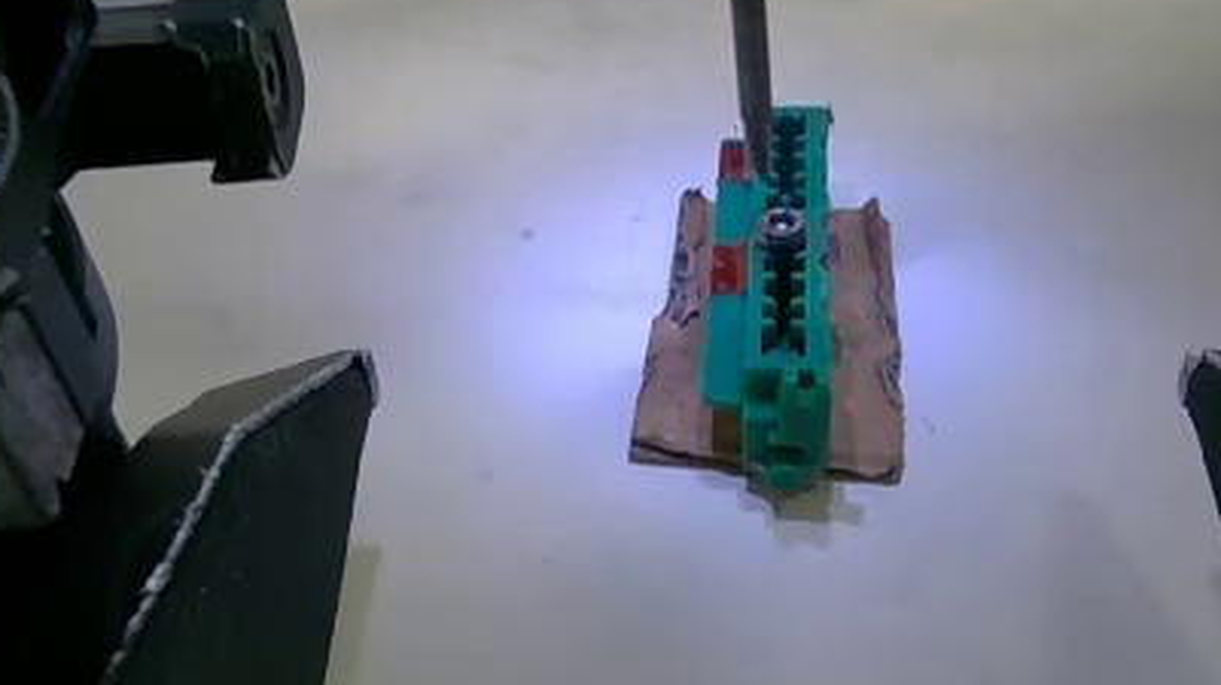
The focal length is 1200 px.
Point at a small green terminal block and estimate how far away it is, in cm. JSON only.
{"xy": [765, 366], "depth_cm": 11.6}
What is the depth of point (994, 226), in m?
0.151
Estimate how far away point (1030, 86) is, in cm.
17.3
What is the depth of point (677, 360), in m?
0.135
